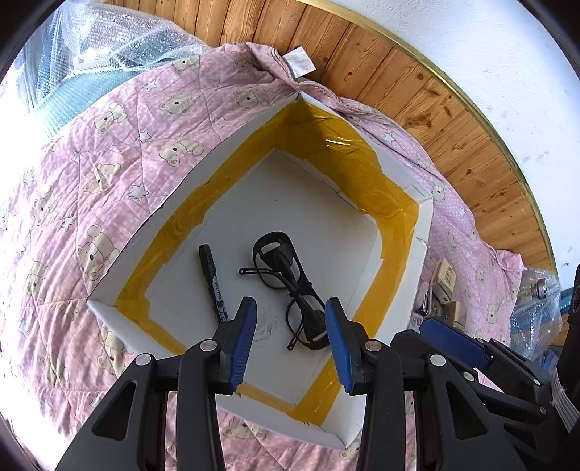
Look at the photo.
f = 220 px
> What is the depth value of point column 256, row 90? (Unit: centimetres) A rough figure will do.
The depth is 36 centimetres.
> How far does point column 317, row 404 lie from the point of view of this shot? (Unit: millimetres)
The camera is 193 millimetres from point column 317, row 404.
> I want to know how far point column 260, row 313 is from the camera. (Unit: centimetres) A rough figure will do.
About 25 centimetres.
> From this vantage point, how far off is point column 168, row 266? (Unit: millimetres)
Roughly 223 millimetres from the viewpoint.
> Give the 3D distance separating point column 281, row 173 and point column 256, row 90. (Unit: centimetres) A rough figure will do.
It comes to 21 centimetres.
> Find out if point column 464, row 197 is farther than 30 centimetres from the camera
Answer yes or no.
Yes
